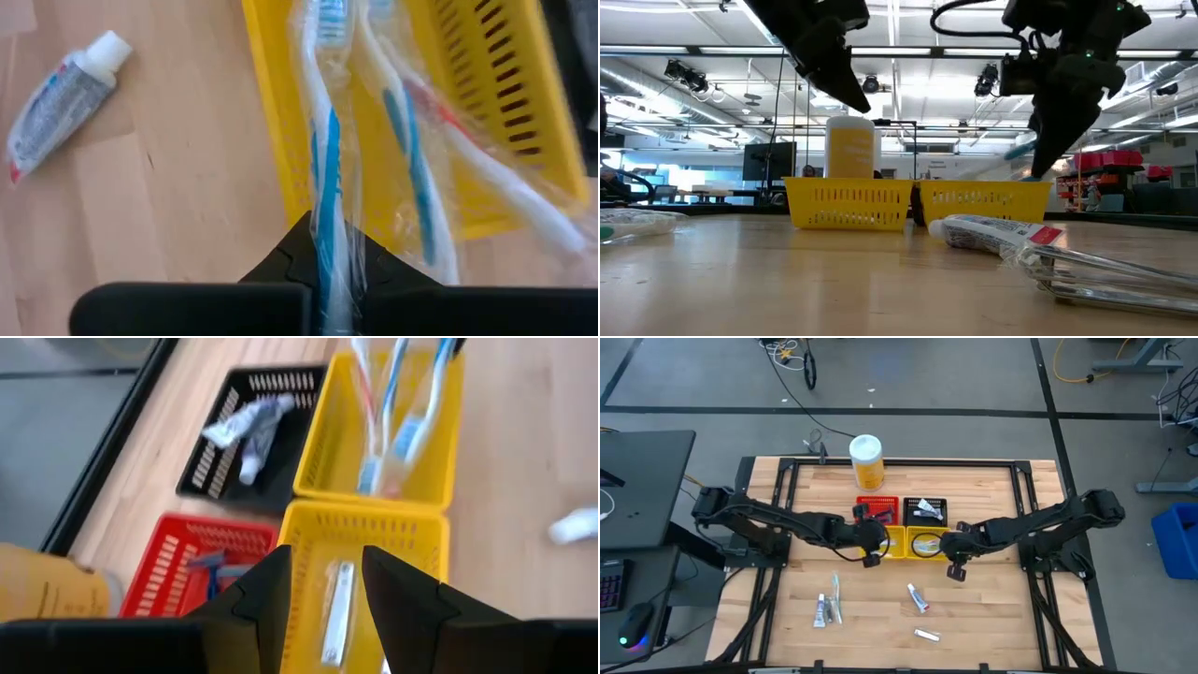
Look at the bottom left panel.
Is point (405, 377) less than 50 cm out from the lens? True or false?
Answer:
True
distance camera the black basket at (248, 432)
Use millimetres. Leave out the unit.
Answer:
292
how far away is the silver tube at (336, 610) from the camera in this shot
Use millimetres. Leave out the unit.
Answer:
235
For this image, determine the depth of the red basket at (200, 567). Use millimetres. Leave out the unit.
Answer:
280
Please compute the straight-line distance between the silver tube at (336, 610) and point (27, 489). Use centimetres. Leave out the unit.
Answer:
221.0
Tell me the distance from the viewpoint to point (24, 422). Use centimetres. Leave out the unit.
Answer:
203.1
